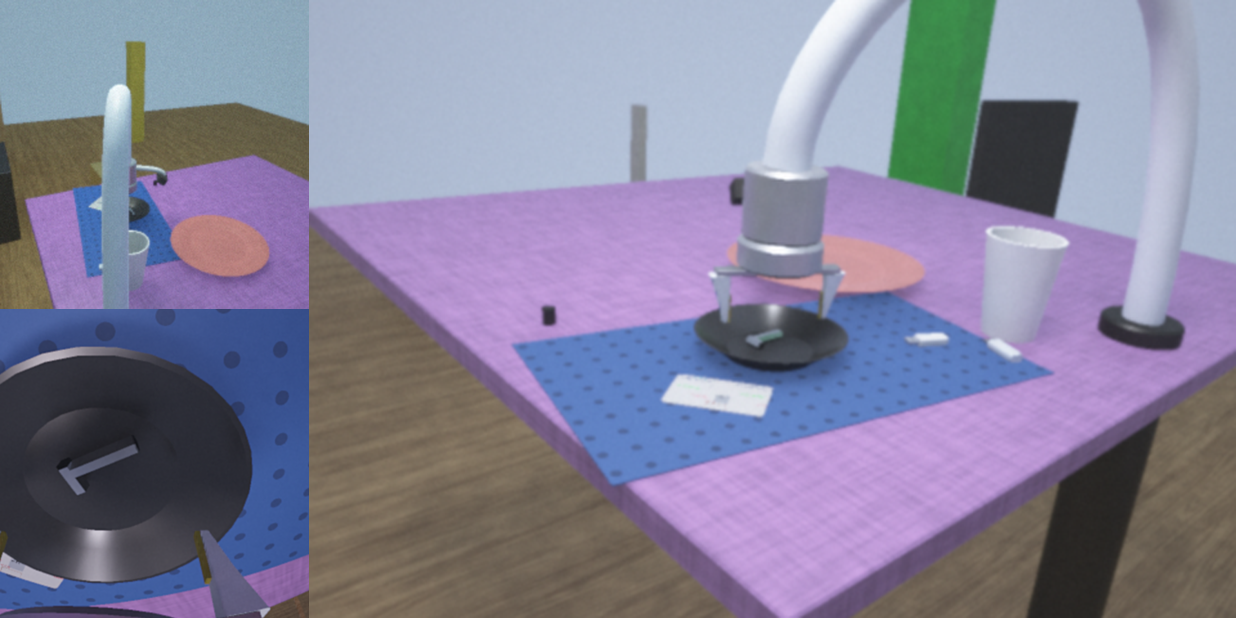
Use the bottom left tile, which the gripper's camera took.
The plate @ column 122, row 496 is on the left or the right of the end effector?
right

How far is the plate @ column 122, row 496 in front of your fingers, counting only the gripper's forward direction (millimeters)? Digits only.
33

